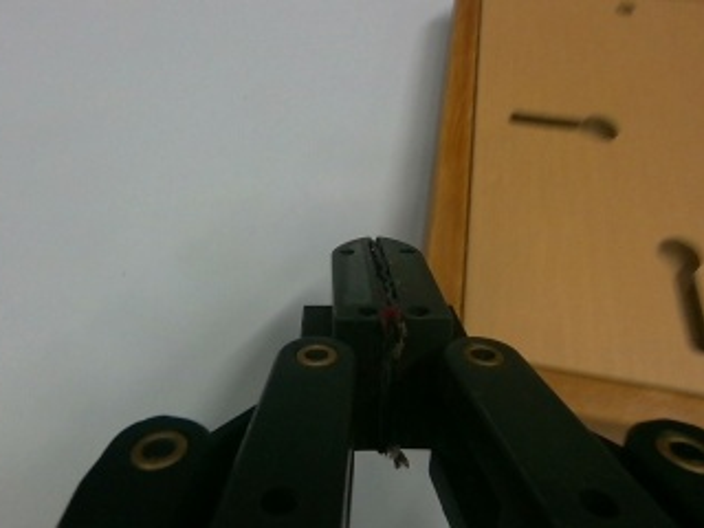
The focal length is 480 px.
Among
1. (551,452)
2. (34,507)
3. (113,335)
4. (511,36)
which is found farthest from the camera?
(511,36)

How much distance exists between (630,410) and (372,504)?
0.055 m

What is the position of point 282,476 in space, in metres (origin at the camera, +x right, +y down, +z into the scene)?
(-0.007, 0.022, 0.049)

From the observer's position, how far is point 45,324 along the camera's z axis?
0.125 metres

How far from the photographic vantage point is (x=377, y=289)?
81mm

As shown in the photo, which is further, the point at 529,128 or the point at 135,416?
the point at 529,128

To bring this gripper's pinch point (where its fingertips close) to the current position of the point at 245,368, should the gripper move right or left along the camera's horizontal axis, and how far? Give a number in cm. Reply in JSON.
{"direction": "left", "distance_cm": 3.1}

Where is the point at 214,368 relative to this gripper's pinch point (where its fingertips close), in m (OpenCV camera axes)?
(-0.039, 0.019, 0.005)

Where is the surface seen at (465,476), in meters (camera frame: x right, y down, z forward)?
(0.015, 0.029, 0.066)

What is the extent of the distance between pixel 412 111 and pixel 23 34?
170 millimetres

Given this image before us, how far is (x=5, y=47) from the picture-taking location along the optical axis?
0.630 feet

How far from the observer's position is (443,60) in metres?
0.187

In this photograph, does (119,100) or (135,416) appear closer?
(135,416)

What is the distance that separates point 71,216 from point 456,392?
0.435 ft

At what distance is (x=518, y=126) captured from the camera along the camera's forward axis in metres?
0.136

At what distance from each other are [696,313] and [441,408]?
65mm

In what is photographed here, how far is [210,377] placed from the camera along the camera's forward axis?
0.118 metres

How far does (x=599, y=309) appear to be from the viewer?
0.333 ft

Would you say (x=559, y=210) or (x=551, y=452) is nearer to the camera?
(x=551, y=452)

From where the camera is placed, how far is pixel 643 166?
0.419 ft

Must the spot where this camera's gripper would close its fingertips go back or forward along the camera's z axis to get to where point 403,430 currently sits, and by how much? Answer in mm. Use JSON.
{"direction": "back", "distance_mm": 37}

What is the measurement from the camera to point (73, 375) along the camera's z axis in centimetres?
11.7

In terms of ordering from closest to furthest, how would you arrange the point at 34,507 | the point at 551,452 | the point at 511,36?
the point at 551,452
the point at 34,507
the point at 511,36

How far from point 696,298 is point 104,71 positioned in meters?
0.206

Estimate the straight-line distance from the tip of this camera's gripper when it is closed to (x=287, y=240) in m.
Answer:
0.038

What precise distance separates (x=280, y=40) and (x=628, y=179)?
140mm

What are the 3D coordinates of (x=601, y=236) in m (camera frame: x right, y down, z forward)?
(0.057, -0.006, 0.111)
